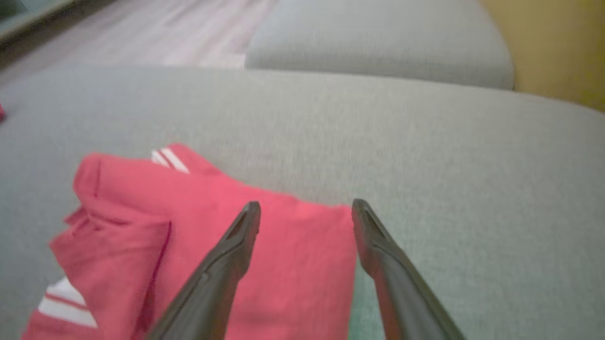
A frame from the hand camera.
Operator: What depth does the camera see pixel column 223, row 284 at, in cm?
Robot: 7.0 centimeters
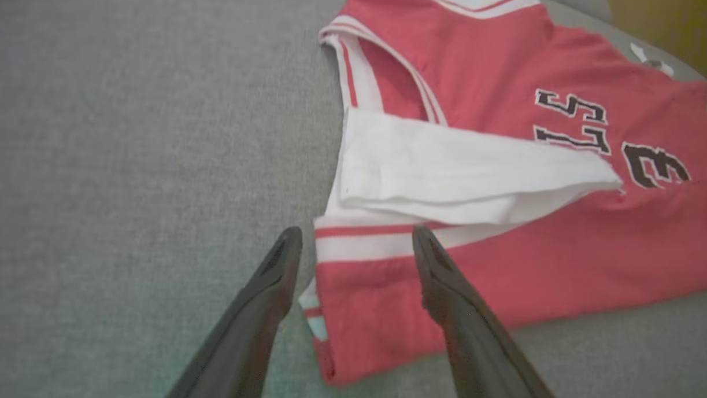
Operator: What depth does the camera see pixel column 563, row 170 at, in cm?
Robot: 13.1 centimeters
